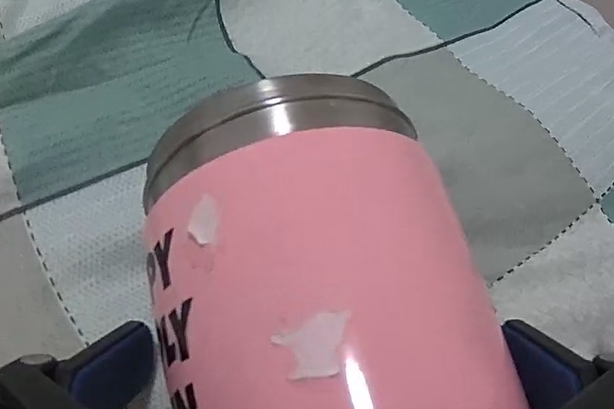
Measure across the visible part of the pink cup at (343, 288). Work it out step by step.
Real size ≈ 7.0 cm
Endpoints: (156, 330), (471, 261)
Apparent size = √((471 − 156)² + (330 − 261)²) = 322 px
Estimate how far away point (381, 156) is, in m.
0.12
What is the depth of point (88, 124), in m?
0.18
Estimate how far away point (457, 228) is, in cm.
12.7
